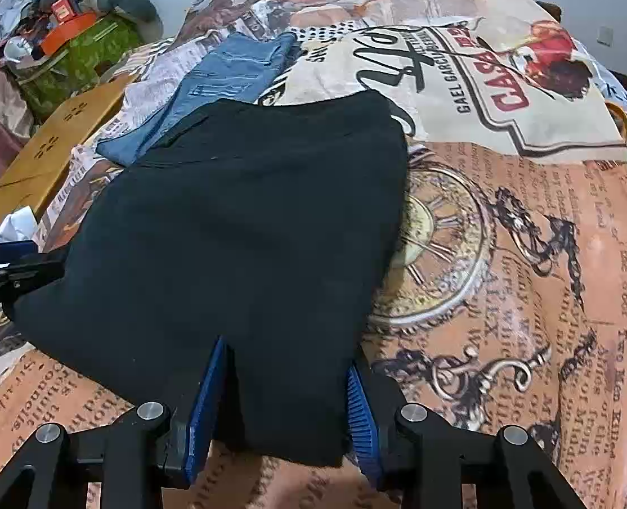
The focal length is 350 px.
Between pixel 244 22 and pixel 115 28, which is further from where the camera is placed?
pixel 115 28

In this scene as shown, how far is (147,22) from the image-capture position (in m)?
1.292

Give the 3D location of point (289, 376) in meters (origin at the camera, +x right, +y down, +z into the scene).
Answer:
(-0.007, 0.039, 0.106)

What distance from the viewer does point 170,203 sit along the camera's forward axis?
6.36 inches

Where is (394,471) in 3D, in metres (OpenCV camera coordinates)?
(0.019, 0.046, 0.063)

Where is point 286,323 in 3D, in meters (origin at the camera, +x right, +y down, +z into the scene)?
(-0.009, 0.024, 0.120)

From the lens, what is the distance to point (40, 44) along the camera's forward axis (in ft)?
3.131

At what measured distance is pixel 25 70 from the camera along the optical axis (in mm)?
1058

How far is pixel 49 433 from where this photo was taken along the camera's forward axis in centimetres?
5.5

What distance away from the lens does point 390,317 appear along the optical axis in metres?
0.150

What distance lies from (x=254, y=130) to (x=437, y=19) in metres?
0.432

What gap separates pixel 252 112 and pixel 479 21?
1.345ft

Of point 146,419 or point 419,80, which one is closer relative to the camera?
point 146,419

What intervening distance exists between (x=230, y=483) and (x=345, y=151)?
159mm

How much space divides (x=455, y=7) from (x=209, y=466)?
2.027ft

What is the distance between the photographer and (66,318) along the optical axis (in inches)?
5.12

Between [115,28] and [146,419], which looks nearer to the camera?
[146,419]

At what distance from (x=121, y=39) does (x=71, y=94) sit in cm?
36.0

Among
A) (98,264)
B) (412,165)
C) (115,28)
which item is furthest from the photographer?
(115,28)

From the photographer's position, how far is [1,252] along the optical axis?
206mm

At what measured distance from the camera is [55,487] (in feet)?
0.139

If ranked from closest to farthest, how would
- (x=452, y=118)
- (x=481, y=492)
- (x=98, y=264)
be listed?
(x=481, y=492), (x=98, y=264), (x=452, y=118)

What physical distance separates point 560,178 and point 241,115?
26.1 centimetres
